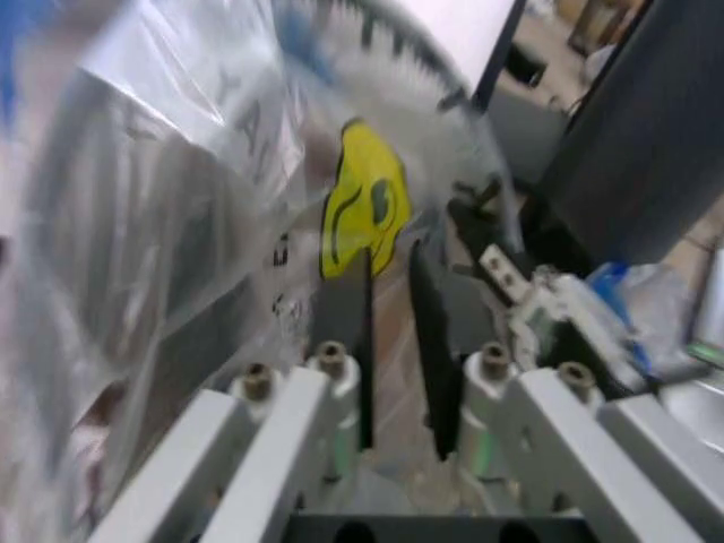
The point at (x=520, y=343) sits 19 centimeters from the camera.
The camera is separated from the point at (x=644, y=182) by 55 centimeters.
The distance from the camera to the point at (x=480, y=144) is 21 centimeters.
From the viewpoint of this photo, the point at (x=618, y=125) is 56 centimeters away.
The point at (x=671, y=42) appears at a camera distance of 50 centimeters.
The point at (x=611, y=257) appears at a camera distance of 60 centimeters.
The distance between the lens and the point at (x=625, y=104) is 55 centimeters.
